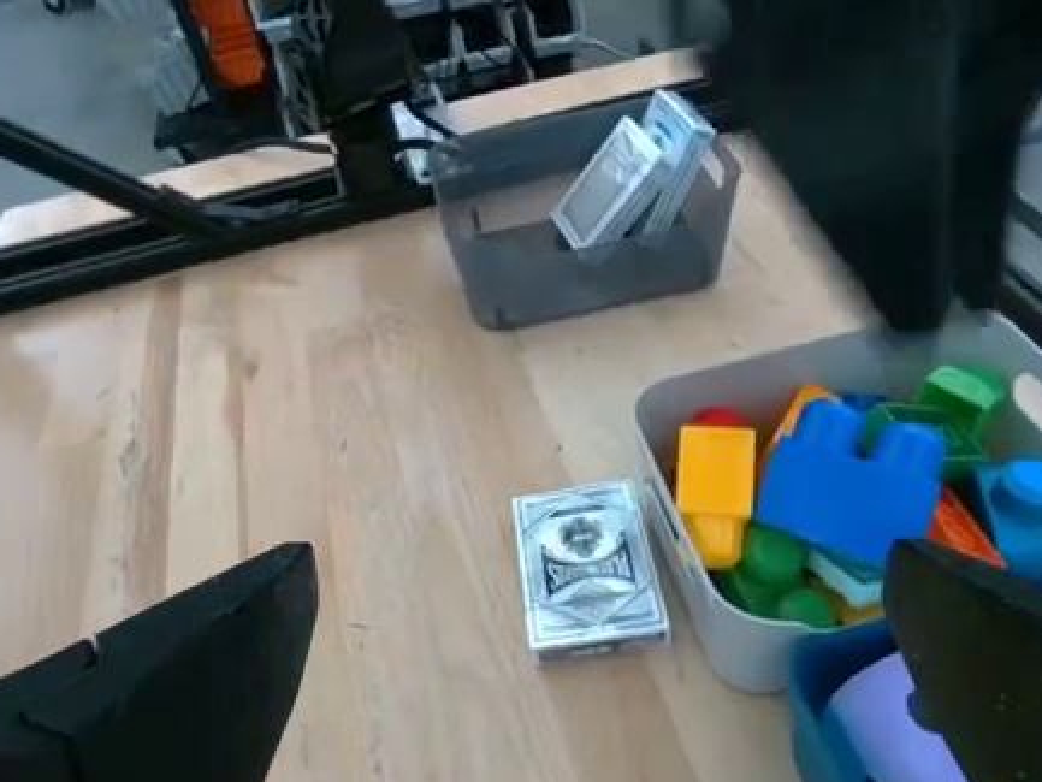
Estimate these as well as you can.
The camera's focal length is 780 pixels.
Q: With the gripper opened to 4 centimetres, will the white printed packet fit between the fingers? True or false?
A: False
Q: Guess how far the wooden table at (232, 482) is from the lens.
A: 47.8 centimetres
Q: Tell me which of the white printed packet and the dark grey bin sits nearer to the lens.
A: The white printed packet
